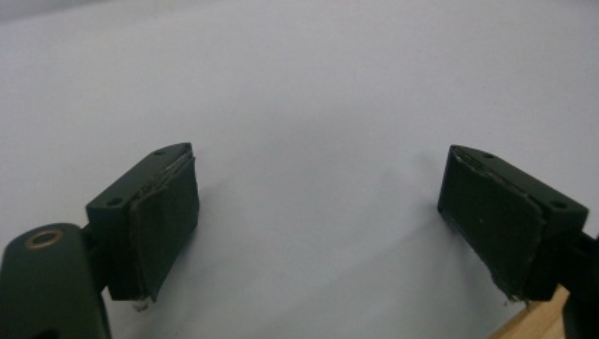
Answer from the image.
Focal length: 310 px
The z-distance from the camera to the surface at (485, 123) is 128 mm.
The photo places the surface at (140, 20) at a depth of 164 mm.
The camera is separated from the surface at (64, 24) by 160 mm.
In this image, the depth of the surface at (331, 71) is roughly 144 mm.
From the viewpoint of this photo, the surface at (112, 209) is 56 mm away.
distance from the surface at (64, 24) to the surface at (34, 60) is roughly 30 mm
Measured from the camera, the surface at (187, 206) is 86 mm away.
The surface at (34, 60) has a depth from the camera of 144 mm.
